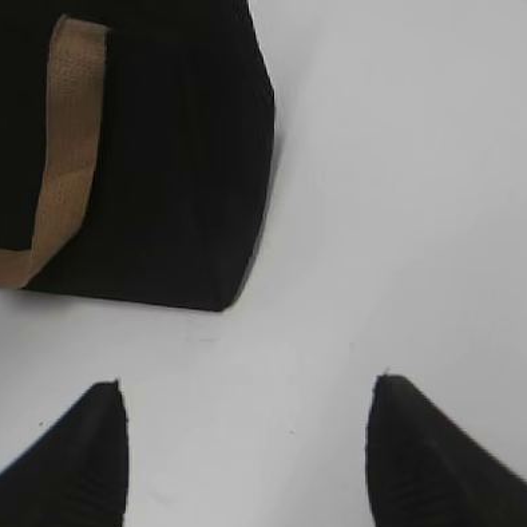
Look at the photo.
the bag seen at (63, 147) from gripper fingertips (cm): 25.6
